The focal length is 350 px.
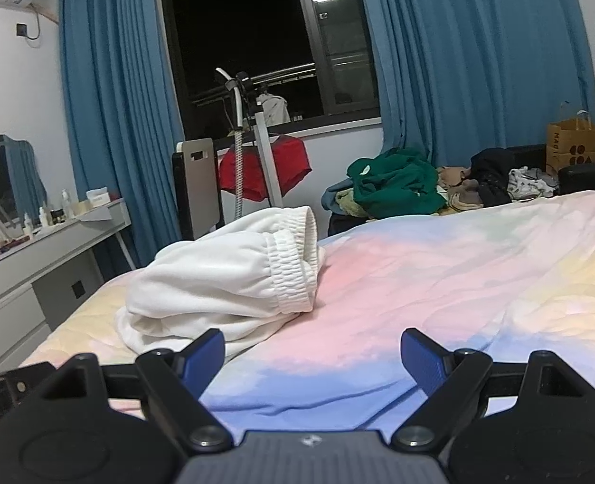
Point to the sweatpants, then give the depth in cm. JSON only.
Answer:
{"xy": [221, 283], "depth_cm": 44.0}

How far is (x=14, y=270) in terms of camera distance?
109.3 centimetres

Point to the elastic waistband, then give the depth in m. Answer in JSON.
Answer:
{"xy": [293, 265], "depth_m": 0.469}

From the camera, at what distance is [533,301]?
0.407 metres

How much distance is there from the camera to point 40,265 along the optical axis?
4.070ft

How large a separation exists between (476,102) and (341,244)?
1.500 metres

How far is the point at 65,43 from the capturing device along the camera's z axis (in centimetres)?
171.0

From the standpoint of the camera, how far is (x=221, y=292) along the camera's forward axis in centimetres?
44.9

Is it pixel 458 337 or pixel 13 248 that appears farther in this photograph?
pixel 13 248

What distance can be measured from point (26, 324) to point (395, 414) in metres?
1.463

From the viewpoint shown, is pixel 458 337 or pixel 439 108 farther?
pixel 439 108

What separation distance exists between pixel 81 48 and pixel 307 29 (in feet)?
4.780

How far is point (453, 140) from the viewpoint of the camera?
5.607ft

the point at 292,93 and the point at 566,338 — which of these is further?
the point at 292,93

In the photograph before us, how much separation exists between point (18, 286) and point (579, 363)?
5.472ft

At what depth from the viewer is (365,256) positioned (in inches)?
24.65

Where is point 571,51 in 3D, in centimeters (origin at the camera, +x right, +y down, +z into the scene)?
(164.8, -118.6, 142.2)

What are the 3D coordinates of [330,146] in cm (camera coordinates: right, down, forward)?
(17.6, -51.6, 185.5)

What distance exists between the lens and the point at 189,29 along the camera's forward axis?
1.932 meters
